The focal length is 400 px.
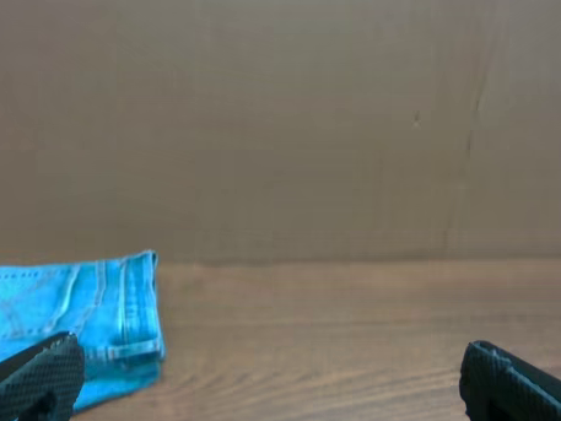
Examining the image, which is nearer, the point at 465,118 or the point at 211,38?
the point at 211,38

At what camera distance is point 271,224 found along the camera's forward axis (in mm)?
673

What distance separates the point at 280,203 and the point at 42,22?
0.417 m

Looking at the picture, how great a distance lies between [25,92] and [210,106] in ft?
0.848

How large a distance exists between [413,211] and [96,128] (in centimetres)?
52.5

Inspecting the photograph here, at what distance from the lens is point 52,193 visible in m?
0.615

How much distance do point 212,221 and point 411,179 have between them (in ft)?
1.106

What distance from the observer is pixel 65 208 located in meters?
0.627

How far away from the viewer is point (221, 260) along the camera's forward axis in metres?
0.693

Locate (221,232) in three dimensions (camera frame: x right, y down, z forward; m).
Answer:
(-0.099, 0.037, 0.670)

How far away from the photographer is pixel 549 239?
2.435ft

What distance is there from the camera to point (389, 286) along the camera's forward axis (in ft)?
2.116

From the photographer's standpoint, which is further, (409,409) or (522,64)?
(522,64)

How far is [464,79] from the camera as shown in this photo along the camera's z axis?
60.6 centimetres

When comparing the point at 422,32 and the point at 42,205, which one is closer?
the point at 422,32

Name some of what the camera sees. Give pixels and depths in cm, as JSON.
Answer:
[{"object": "brown cardboard wall", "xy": [274, 115], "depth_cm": 59.9}]

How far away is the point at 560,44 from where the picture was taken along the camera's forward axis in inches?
23.55

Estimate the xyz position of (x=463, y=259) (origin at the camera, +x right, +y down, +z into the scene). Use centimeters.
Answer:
(33.6, 9.0, 73.5)
